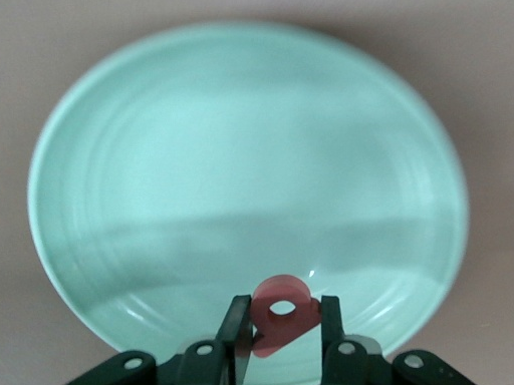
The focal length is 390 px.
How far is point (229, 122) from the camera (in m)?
0.18
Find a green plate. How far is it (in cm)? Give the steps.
Location: (136, 126)
Edges: (28, 198), (465, 184)
Size in pixels = √((465 - 28)² + (198 - 184)²) = 437 px
Actual size ≈ 18.8 cm
Distance from the camera = focal length × actual size / size in pixels = 390 × 18.8 / 437 = 16.8 cm
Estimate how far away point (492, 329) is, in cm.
24.0
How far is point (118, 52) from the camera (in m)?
0.17
